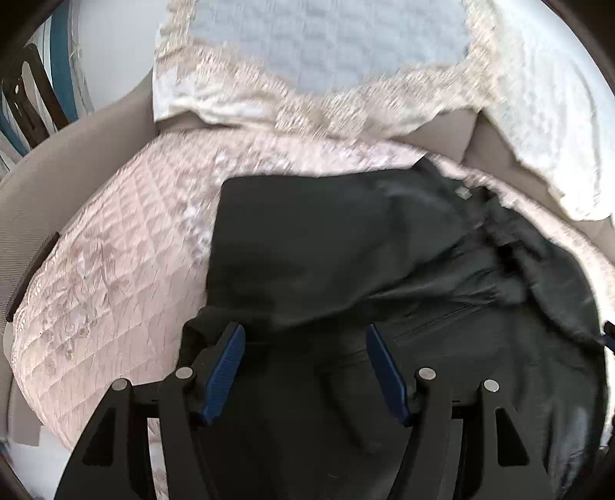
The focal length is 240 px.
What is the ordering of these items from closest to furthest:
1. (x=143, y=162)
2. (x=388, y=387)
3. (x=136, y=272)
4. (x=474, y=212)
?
(x=388, y=387) < (x=136, y=272) < (x=474, y=212) < (x=143, y=162)

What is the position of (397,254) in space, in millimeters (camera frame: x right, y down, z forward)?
(76, -7, 184)

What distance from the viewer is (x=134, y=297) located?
0.14 m

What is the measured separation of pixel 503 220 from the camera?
0.26 metres

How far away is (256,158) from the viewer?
0.30m

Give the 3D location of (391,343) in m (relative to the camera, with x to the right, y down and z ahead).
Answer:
(0.035, 0.033, 0.089)

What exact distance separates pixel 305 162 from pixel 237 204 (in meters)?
0.15

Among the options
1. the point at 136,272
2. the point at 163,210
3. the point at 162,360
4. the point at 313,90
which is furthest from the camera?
the point at 313,90

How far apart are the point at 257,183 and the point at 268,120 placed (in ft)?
0.73

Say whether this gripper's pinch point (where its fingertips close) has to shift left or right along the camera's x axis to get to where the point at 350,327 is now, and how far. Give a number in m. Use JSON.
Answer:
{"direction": "right", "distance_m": 0.028}

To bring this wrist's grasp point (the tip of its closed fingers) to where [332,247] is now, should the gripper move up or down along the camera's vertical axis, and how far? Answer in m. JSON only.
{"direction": "up", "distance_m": 0.046}

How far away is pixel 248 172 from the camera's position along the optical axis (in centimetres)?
26.7

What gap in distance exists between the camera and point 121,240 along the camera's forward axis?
7.05 inches

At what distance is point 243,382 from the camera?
0.12 m

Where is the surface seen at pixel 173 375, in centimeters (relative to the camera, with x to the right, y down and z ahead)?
(-4.5, 3.8, 6.6)

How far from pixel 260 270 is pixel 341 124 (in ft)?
1.07

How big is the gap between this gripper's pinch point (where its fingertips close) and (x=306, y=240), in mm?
69

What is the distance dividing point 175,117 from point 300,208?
405 millimetres

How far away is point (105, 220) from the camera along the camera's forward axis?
197mm

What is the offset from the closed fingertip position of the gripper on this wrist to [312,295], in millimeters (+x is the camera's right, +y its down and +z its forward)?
(5, -15, 14)

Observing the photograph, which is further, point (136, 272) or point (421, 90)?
point (421, 90)

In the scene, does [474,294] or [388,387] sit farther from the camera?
[474,294]

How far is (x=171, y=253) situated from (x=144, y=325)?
6.6cm

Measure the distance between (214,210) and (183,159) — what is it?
15.5 centimetres

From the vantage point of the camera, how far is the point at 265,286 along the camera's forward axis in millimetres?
144

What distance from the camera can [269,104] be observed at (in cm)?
34.4

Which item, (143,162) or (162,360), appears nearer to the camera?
(162,360)
